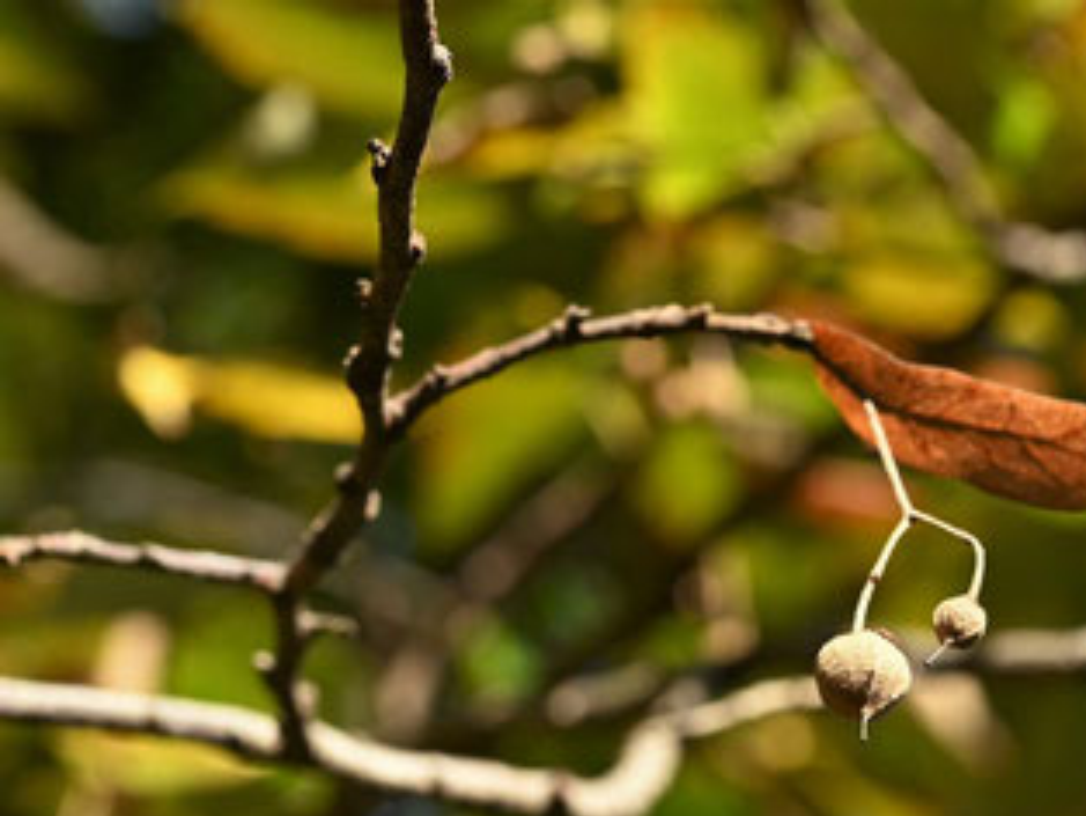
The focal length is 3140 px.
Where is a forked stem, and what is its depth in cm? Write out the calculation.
Location: (907, 522)
Opposite edges: (869, 401), (969, 595)
Span in the image = sqrt((969 - 869)^2 + (595 - 401)^2) = 218 px
Physical span: about 1.9 cm
Distance = focal length * physical span / span in the image = 3140 * 1.9 / 218 = 27.4 cm
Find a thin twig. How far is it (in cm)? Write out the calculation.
Location: (591, 335)
Opposite edges: (393, 401), (806, 324)
Span in the image = sqrt((806 - 393)^2 + (401 - 324)^2) = 420 px
Physical span: about 3.6 cm
Distance = focal length * physical span / span in the image = 3140 * 3.6 / 420 = 26.9 cm
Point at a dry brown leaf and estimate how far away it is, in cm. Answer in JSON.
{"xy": [990, 432], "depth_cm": 28.1}
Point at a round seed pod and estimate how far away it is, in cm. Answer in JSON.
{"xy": [862, 675], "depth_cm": 26.7}
